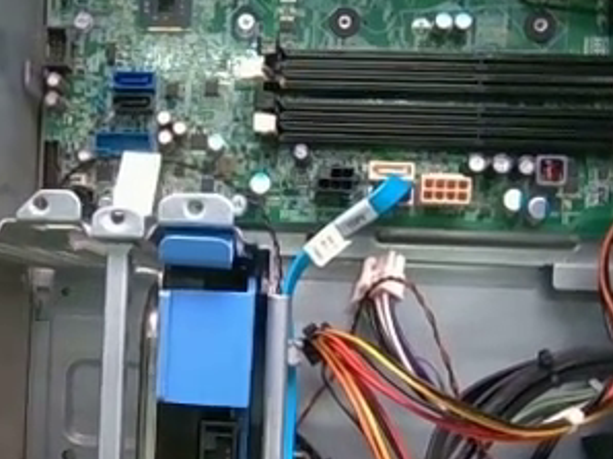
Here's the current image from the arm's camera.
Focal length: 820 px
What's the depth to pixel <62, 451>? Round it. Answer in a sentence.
Relative to the camera, pixel <62, 451> sits at a depth of 0.32 m.
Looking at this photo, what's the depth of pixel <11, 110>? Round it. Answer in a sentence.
From the viewpoint of this photo, pixel <11, 110> is 0.29 m away.
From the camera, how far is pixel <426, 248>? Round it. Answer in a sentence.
As far as I can tell, pixel <426, 248> is 0.34 m from the camera.
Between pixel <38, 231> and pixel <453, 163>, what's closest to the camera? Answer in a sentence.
When pixel <38, 231> and pixel <453, 163> are compared by distance to the camera, the closer is pixel <38, 231>.
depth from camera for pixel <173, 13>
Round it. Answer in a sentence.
In this image, the depth of pixel <173, 13> is roughly 0.33 m.
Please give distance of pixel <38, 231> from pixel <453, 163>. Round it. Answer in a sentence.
distance from pixel <38, 231> to pixel <453, 163> is roughly 0.18 m
